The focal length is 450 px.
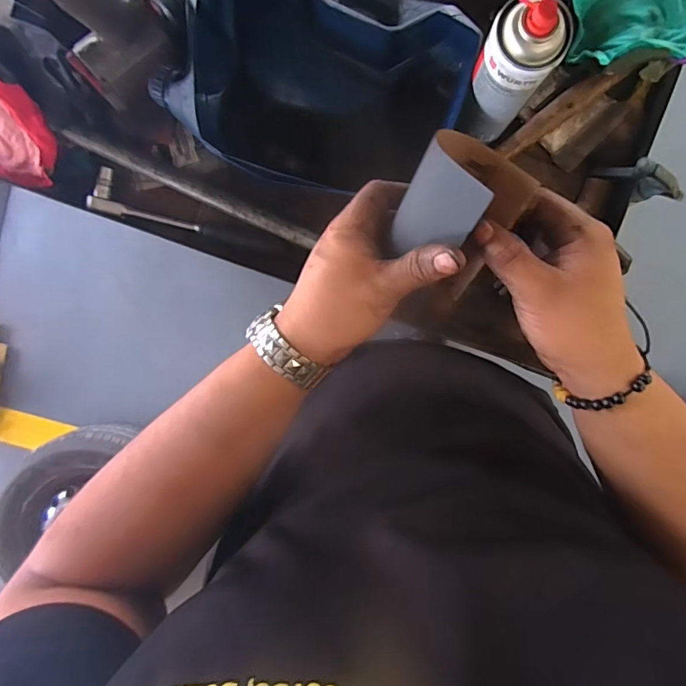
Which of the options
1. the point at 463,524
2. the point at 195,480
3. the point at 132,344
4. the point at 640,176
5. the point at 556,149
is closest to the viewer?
the point at 463,524

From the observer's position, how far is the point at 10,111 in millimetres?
500

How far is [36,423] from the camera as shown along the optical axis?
1.54m

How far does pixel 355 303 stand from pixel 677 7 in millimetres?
535

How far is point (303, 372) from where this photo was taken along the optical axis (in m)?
0.29

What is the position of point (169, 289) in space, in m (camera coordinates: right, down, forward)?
(-0.514, -0.165, 1.377)

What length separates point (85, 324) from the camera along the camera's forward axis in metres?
1.46

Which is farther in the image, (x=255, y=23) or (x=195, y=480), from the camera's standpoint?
(x=255, y=23)

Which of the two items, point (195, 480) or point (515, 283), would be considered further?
point (195, 480)

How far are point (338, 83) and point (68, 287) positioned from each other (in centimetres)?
120.8

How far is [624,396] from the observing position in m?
0.26

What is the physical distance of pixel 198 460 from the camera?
29.9cm

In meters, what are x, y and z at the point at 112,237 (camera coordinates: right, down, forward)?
(-0.657, -0.308, 1.329)

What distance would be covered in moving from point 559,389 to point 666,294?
1895 millimetres

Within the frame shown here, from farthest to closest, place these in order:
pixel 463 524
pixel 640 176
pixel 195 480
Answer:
pixel 640 176, pixel 195 480, pixel 463 524

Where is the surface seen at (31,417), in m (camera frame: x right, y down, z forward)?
(-0.983, 0.229, 1.531)

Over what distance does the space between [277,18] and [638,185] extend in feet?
1.55

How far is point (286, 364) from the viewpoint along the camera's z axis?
0.29 metres

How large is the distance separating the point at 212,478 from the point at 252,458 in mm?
27

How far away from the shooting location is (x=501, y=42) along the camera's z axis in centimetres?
34.7

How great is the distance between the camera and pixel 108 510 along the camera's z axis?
307 millimetres

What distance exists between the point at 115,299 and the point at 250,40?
1.07 metres

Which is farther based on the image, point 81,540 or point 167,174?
point 167,174
